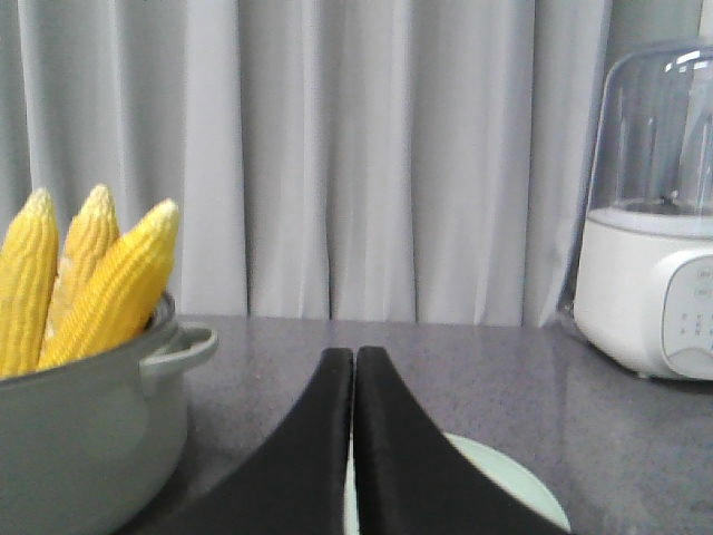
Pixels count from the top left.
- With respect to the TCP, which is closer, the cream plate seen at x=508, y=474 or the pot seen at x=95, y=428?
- the pot
